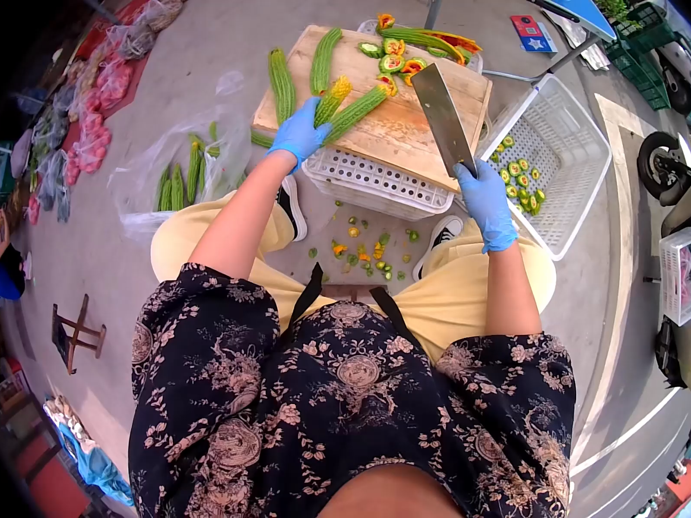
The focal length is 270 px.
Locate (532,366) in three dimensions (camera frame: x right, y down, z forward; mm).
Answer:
(246, 142, 268)

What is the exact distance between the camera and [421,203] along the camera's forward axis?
0.568 meters

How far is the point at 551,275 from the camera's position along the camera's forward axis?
0.366 m

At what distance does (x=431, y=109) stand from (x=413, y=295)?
340 mm

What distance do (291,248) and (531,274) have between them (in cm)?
75.8

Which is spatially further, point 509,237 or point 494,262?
point 494,262

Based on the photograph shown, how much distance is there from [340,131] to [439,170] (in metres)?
0.224

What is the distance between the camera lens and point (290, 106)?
498 mm

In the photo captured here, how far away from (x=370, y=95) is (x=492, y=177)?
1.088ft

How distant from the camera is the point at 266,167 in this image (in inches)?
13.09

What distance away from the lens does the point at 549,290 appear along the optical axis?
1.211 feet

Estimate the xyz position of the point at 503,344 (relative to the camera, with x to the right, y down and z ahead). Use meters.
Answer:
(0.207, 0.111, 0.292)

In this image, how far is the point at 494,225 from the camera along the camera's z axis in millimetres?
304

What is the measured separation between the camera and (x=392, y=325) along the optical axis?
410 millimetres

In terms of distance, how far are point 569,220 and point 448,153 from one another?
1.806ft

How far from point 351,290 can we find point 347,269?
2.94 inches

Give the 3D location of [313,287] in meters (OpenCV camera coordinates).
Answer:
(-0.064, 0.056, 0.527)

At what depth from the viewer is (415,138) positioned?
1.703 ft

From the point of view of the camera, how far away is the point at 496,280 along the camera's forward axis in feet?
1.070
